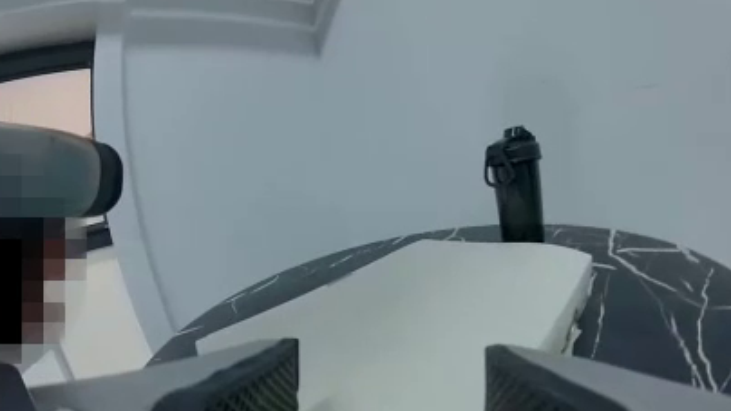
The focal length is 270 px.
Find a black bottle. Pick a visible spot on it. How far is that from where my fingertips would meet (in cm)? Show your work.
Where the fingertips would meet: pixel (366, 341), depth ≈ 10.7 cm
Black bottle: pixel (518, 189), depth ≈ 40.1 cm
Ahead = object depth − fingertip depth = 40.1 − 10.7 = 29.4 cm
Right of the fingertips ≈ 21.7 cm
Down from the fingertips ≈ -9.0 cm
Total distance = √(ahead² + right² + down²) = √(29.4² + 21.7² + (-9.0)²) = 37.6 cm
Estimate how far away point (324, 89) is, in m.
1.392
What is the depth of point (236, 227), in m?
1.091
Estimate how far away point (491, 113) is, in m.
0.810
